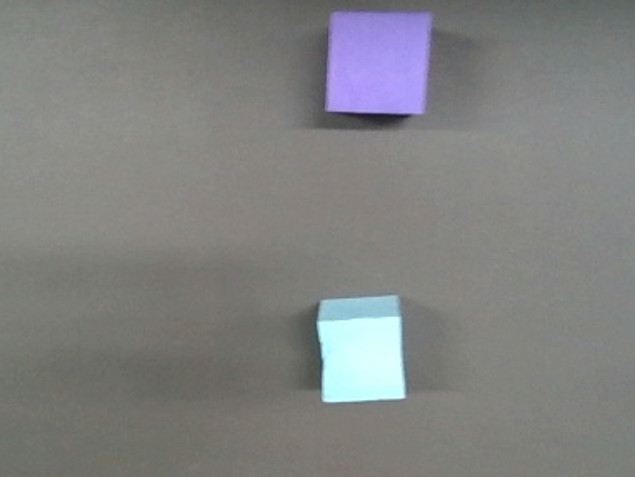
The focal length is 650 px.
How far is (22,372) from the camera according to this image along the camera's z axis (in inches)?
21.04

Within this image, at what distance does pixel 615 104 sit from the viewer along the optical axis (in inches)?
18.57

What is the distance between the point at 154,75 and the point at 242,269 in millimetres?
159

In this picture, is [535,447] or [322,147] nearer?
[322,147]

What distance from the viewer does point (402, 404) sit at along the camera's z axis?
521 millimetres

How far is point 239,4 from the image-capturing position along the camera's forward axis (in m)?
0.474

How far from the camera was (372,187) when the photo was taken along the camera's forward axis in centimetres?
49.1

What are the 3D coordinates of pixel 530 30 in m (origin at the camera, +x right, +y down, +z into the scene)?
(0.146, -0.142, 0.467)

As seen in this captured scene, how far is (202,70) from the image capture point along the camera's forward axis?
483 mm

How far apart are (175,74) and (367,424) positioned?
31.4 centimetres

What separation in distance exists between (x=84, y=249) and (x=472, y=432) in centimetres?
34.9

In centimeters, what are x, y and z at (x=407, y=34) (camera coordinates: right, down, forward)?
(5.5, -12.5, 41.3)

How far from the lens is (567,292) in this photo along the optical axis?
19.57 inches

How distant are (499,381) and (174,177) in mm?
301

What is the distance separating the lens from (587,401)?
1.677 ft

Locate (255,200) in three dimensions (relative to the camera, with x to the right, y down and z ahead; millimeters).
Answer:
(-48, -28, 498)

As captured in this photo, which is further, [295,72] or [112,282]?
[112,282]

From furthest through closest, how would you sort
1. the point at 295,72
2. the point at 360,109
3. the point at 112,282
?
the point at 112,282, the point at 295,72, the point at 360,109

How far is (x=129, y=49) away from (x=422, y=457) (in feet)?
1.301

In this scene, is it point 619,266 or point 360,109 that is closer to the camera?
point 360,109

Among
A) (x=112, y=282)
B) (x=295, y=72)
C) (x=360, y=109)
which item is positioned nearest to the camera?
(x=360, y=109)

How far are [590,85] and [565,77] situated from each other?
0.061 feet

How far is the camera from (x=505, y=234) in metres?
0.492
